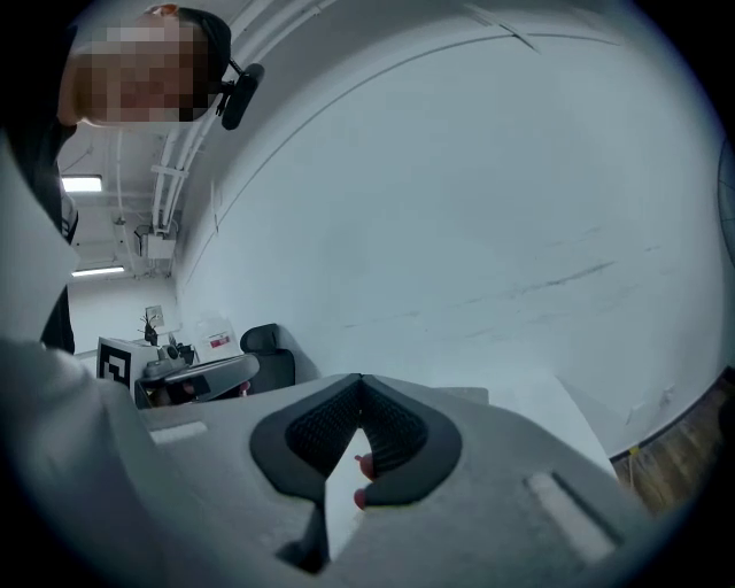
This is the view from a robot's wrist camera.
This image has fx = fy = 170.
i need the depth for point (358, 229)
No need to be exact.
62 centimetres
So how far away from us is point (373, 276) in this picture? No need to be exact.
62 centimetres
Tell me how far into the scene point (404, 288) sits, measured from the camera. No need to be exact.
58 centimetres
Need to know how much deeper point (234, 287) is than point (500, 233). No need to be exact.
73 centimetres
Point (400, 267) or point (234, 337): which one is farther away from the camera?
Point (234, 337)
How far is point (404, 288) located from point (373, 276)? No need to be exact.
12 centimetres
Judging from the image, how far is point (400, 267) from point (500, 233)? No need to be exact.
33 centimetres
